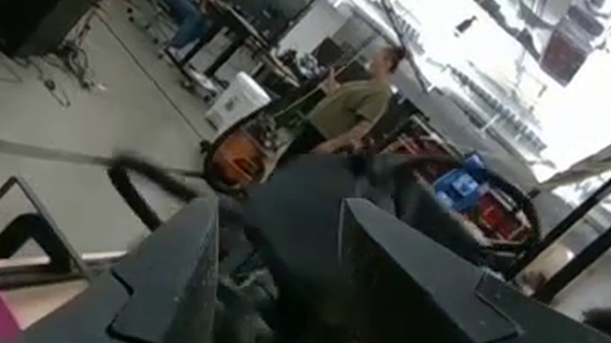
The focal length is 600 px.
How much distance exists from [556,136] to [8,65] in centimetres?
452.5

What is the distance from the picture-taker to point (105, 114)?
12.791ft

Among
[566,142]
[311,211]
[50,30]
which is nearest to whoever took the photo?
[311,211]

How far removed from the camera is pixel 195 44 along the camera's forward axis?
5812 millimetres

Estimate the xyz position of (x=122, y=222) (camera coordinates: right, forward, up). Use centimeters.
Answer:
(-94.5, 299.2, -26.4)

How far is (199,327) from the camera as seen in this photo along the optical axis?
0.263ft

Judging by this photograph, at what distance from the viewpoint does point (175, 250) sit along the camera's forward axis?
0.08 metres

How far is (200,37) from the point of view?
227.91 inches

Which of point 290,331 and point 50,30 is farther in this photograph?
point 50,30

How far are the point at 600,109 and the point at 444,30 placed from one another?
57.55 inches

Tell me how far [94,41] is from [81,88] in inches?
44.50

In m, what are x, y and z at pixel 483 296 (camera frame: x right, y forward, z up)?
(0.020, 0.073, -0.014)

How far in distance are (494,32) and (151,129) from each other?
3223mm

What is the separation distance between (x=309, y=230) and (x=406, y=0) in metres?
5.67

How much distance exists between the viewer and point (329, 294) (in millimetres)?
251

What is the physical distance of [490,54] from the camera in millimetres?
5561

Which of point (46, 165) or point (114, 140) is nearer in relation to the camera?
point (46, 165)

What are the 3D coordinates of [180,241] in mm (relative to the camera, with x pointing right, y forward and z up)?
(-18, 83, -10)

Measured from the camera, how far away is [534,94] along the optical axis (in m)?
5.50

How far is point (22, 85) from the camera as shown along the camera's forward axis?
3249 mm

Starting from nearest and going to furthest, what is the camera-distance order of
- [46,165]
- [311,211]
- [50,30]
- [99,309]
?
1. [99,309]
2. [311,211]
3. [46,165]
4. [50,30]

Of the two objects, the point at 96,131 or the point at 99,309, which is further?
the point at 96,131

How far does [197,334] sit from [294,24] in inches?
229.33
